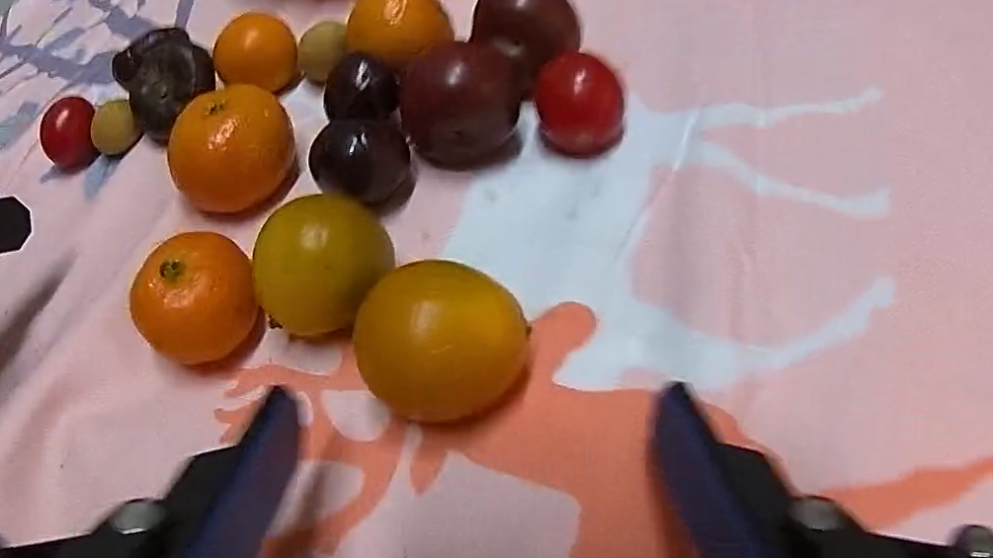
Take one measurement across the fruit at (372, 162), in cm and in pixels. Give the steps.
True size ≈ 3.3 cm
Opposite edges: (314, 139), (415, 179)
Size in the image = √((415 − 314)² + (179 − 139)²) = 109 px
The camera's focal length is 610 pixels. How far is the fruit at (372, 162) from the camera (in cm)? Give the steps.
Distance = focal length × true size ÷ size in the image = 610 × 3.3 ÷ 109 = 18.5 cm
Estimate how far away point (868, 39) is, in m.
0.20
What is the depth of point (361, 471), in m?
0.14
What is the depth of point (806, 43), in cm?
20.6
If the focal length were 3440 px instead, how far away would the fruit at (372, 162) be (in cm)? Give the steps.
Distance = focal length × true size ÷ size in the image = 3440 × 3.3 ÷ 109 = 104.1 cm
